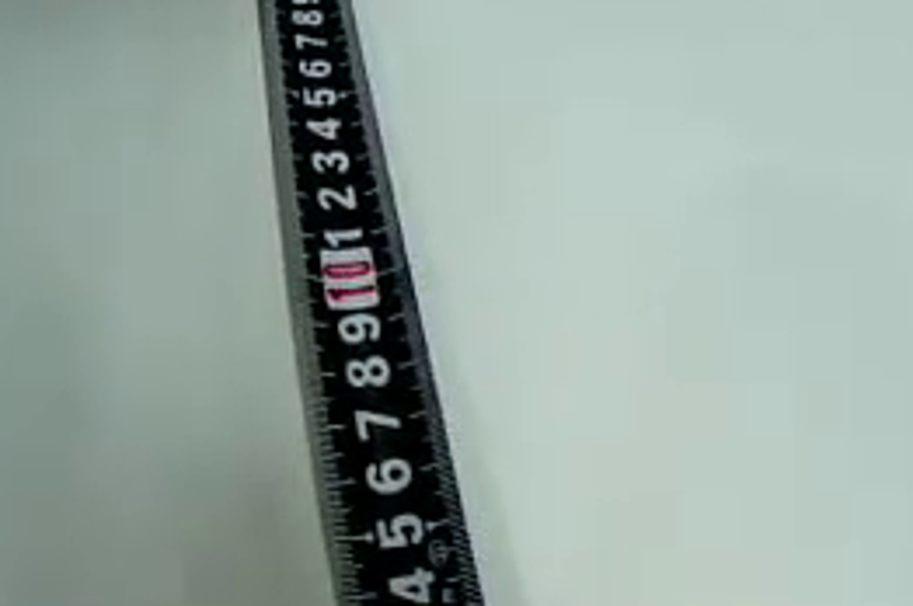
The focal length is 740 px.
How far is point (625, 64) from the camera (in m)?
0.17
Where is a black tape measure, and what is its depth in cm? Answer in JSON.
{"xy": [409, 597], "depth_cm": 12.2}
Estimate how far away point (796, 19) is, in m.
0.17
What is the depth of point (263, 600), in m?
0.14
